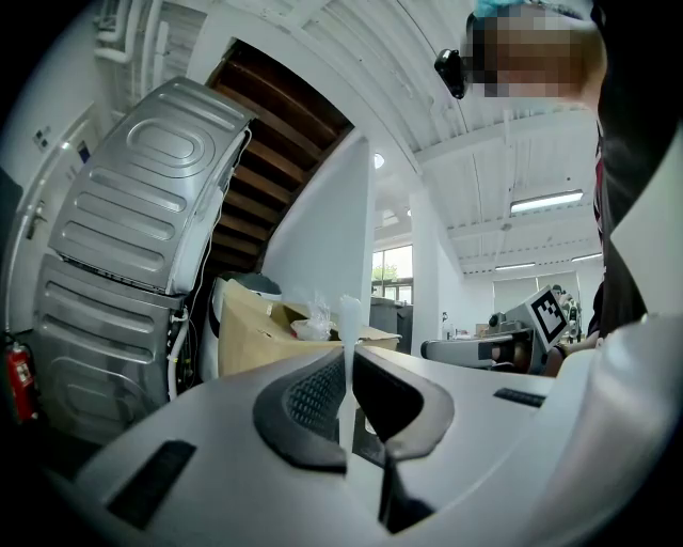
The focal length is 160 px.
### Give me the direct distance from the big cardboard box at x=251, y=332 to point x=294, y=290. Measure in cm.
110 centimeters

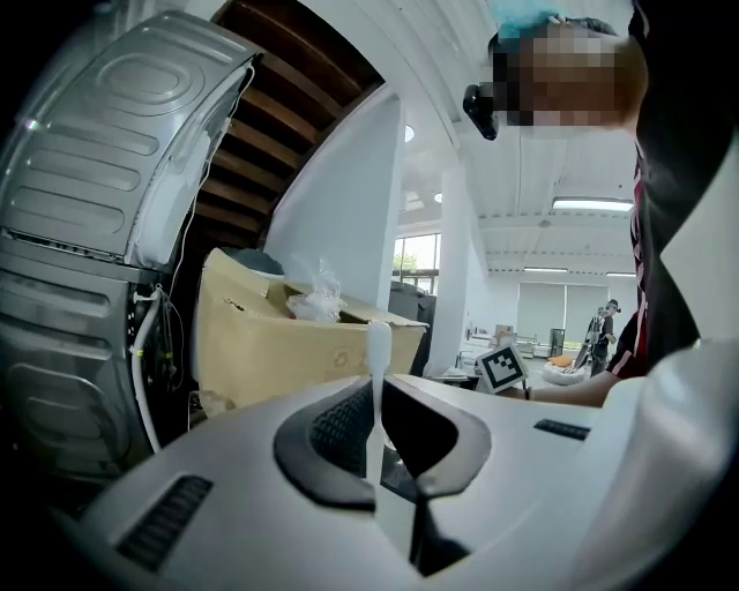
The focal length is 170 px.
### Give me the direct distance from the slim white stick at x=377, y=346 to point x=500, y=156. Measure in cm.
249 centimeters

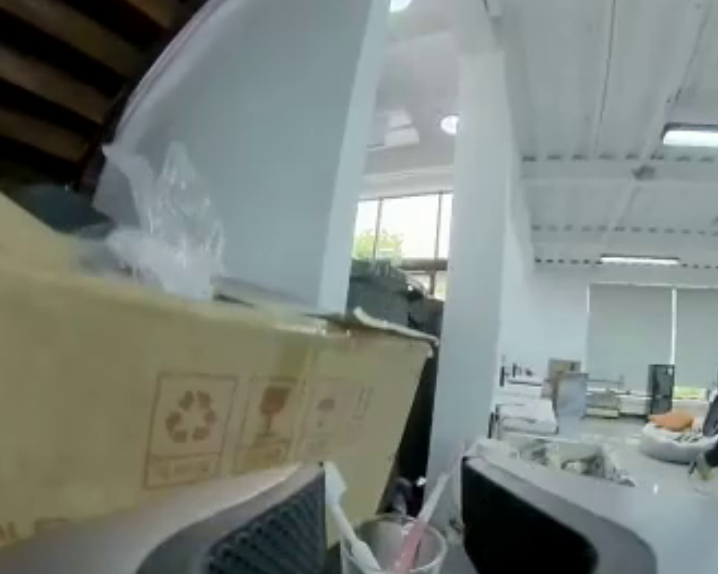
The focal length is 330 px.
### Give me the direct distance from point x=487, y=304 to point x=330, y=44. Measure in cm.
109 centimeters

